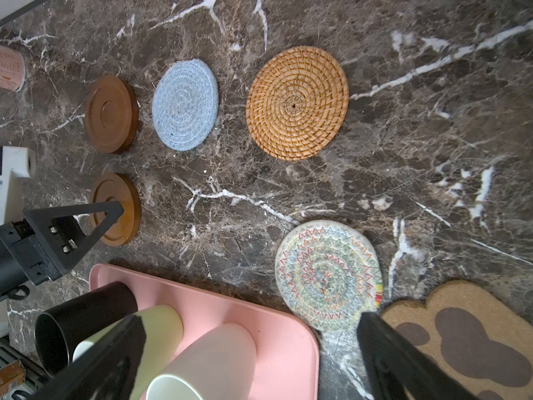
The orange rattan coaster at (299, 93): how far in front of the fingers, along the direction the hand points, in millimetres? Still 188 mm.
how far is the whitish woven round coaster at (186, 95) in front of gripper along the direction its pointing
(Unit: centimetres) 24.8 cm.
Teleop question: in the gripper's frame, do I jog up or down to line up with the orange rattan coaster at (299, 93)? Shift up.
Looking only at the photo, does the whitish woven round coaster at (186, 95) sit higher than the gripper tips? Yes.
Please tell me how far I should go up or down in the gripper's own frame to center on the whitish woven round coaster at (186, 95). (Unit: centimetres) Shift 7.0 cm up.
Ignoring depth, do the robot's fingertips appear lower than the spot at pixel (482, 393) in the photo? No.
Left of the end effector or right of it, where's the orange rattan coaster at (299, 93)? Pretty sure it's right.
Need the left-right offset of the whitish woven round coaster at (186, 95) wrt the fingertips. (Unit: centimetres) About 8.5 cm to the left, I think.
